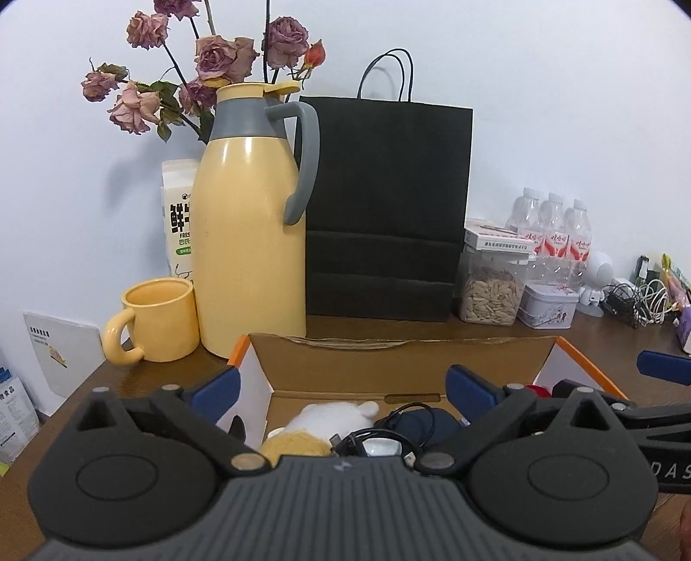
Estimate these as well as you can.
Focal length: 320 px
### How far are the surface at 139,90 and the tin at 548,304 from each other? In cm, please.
68.5

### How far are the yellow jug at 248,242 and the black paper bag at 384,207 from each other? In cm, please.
21.2

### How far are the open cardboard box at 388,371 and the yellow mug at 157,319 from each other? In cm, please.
25.7

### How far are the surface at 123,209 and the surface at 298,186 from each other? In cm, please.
51.1

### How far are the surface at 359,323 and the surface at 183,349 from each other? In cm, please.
25.2

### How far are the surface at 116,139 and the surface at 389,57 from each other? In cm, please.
57.5

